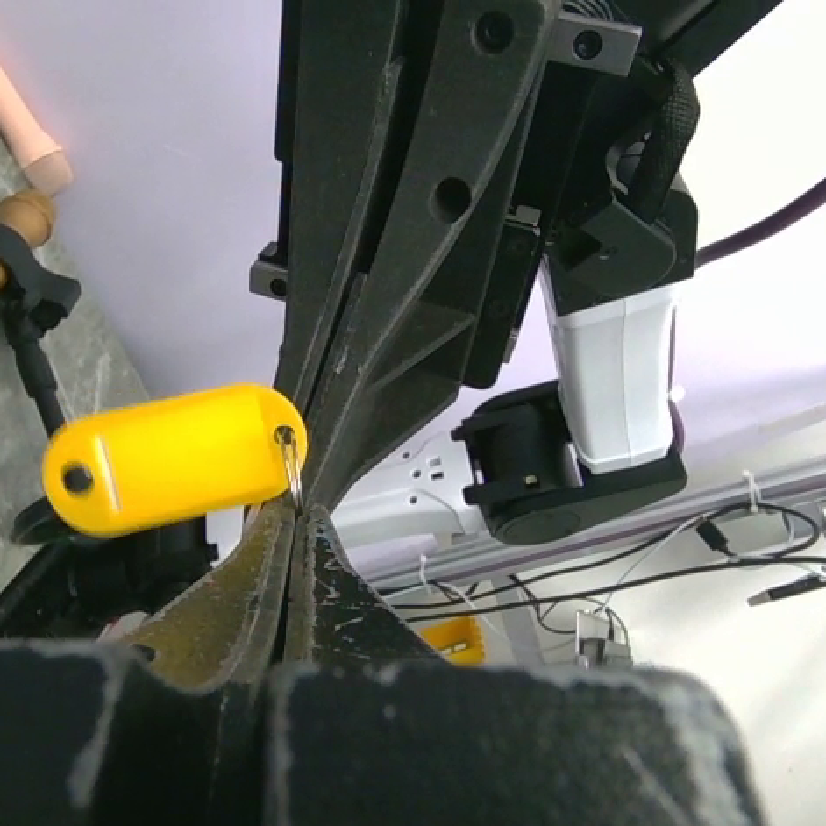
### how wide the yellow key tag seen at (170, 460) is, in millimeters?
Around 23 millimeters across.

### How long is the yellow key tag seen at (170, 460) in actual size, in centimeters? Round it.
around 5 centimeters

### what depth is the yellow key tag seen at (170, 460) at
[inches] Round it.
6 inches or so.

